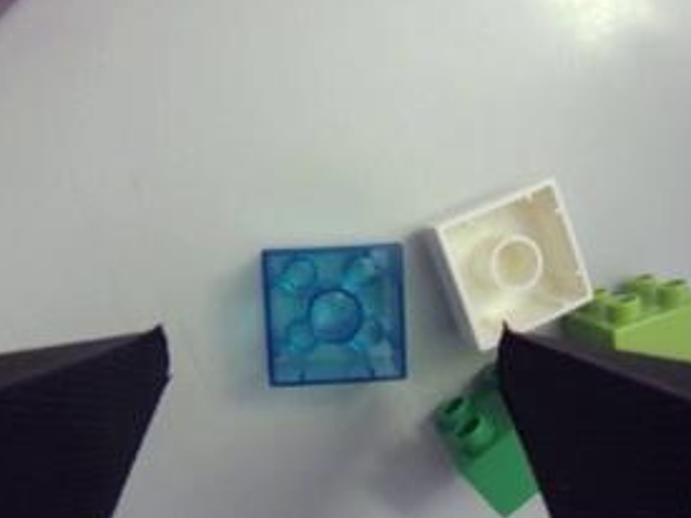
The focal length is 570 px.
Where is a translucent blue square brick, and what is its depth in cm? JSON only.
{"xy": [335, 287], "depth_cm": 12.5}
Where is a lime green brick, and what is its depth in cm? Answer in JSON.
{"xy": [647, 318], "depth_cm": 12.0}
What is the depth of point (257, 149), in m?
0.15
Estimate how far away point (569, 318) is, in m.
0.14
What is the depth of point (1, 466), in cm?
5.4
